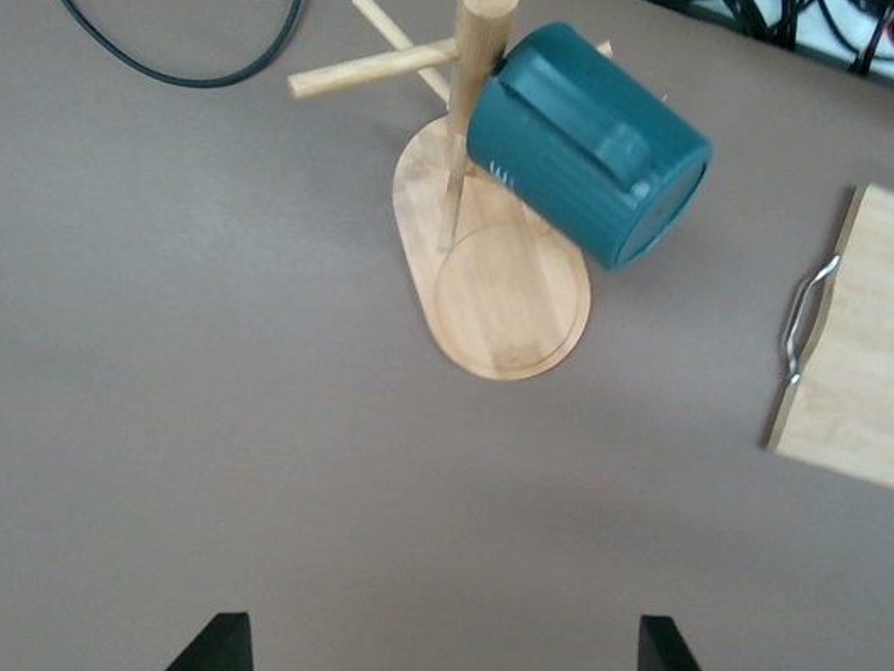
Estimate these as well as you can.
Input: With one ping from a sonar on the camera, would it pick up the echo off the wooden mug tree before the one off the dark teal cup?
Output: no
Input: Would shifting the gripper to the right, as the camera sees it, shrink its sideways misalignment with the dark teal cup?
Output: yes
